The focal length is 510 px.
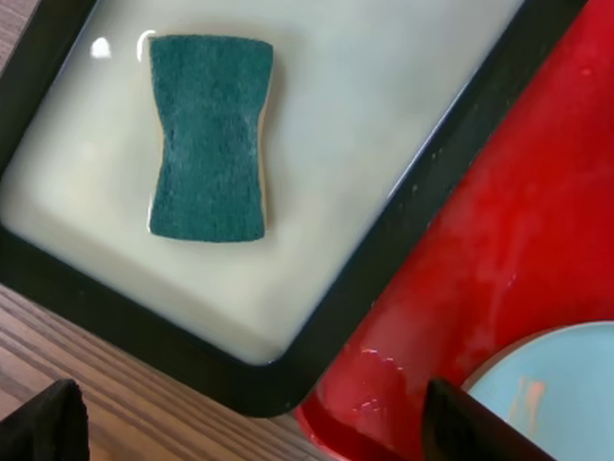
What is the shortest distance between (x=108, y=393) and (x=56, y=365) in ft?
0.11

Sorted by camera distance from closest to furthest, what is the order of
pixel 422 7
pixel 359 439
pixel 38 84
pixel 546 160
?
pixel 38 84
pixel 422 7
pixel 546 160
pixel 359 439

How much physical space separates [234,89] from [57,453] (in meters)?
0.17

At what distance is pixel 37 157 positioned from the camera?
23.7 centimetres

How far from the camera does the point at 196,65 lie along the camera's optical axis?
21.3 centimetres

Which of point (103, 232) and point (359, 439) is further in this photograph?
point (359, 439)

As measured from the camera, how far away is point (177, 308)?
265 mm

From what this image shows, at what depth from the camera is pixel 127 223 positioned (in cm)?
25.1

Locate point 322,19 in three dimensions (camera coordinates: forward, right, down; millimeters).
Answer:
(243, 7, -100)

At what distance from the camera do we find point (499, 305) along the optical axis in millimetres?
290

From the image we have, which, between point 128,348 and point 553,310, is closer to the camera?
point 128,348

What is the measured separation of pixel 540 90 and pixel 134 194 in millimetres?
209

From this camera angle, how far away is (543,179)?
0.908 ft

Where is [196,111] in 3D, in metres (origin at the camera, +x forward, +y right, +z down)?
(0.218, -0.048, -0.052)

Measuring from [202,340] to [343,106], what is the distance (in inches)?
5.53

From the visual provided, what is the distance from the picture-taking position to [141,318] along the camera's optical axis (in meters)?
0.25

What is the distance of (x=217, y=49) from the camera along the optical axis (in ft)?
0.70

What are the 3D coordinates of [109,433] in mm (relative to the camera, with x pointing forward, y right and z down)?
(280, -112, 115)

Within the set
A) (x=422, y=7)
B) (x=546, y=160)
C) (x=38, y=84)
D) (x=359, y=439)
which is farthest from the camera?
(x=359, y=439)

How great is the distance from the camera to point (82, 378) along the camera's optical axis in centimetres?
27.0

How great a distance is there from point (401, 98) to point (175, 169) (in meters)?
0.12

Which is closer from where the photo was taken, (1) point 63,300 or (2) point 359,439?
(1) point 63,300

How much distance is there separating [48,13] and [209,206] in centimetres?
10.3
